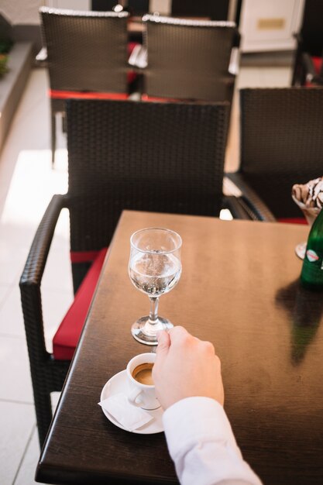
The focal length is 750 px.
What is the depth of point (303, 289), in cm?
118.6
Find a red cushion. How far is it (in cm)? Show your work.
Location: (77, 312)
Endpoints: (58, 359), (104, 248)
Size in the image = √((104 − 58)² + (359 − 248)²) = 120 px
Real size ≈ 22.1 cm
Depth = focal length × real size ÷ size in the image = 750 × 22.1 ÷ 120 = 138.1 cm
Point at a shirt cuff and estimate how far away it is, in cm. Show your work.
Location: (197, 424)
Endpoints: (163, 421), (230, 425)
Size in the image = √((230 − 163)² + (425 − 421)²) = 67 px
Real size ≈ 7.7 cm
Depth = focal length × real size ÷ size in the image = 750 × 7.7 ÷ 67 = 86.2 cm
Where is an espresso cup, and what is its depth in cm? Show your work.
Location: (142, 382)
Endpoints: (139, 354), (145, 409)
Size in the image = √((145 − 139)² + (409 − 354)²) = 55 px
Real size ≈ 7.0 cm
Depth = focal length × real size ÷ size in the image = 750 × 7.0 ÷ 55 = 95.5 cm
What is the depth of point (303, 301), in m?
1.157
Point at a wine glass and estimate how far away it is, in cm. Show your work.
Location: (154, 276)
Endpoints: (148, 344), (157, 228)
Size in the image = √((157 − 148)² + (344 − 228)²) = 116 px
Real size ≈ 16.9 cm
Depth = focal length × real size ÷ size in the image = 750 × 16.9 ÷ 116 = 109.3 cm
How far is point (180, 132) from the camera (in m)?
1.585
